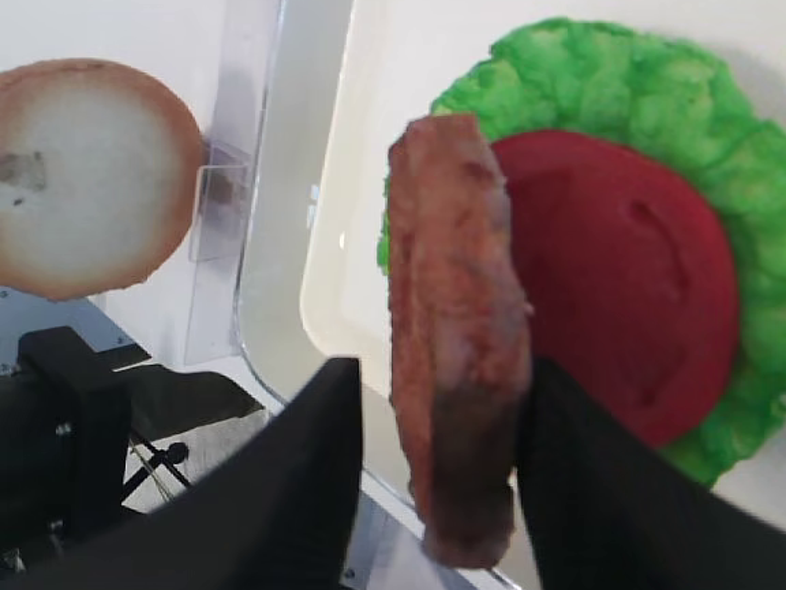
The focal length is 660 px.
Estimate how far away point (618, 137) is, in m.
0.160
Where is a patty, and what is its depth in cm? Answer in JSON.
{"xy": [456, 354], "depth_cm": 10.4}
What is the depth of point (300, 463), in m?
0.082
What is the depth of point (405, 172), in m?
0.126
